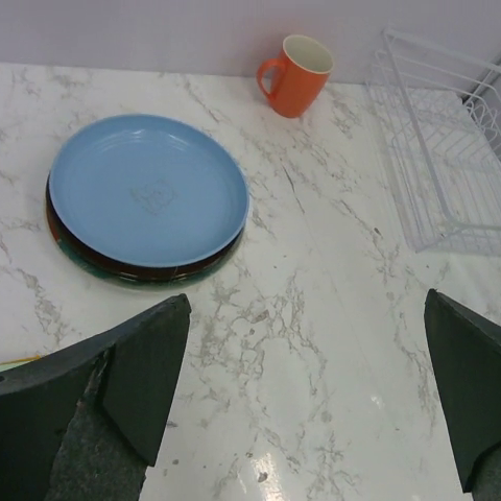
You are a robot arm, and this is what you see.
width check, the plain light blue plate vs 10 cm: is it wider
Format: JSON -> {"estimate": true}
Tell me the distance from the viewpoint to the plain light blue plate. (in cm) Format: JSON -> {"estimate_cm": 46}
